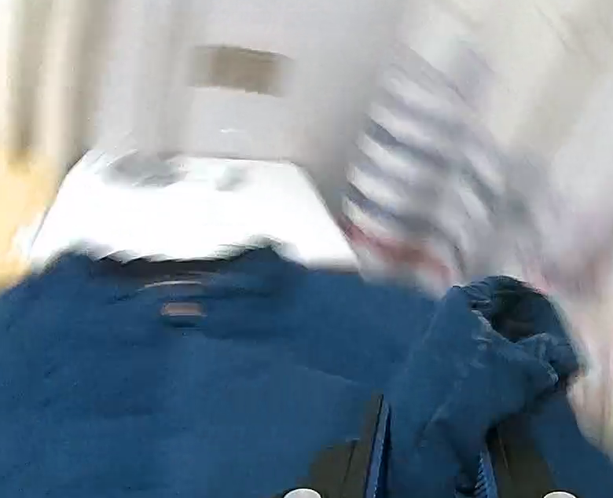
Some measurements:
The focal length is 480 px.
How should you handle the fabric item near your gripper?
Grip it firmly by an edge and move it slowly so that it doesn't slip or snag.
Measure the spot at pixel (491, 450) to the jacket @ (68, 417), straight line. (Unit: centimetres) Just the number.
23.4
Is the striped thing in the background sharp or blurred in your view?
Blurred
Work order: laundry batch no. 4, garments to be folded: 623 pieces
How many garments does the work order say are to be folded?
The work order says 623 pieces are to be folded.
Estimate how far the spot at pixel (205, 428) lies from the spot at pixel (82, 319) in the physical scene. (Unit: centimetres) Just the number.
12.3
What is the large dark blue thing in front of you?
It is a dark blue piece of clothing, such as a shirt or jacket.
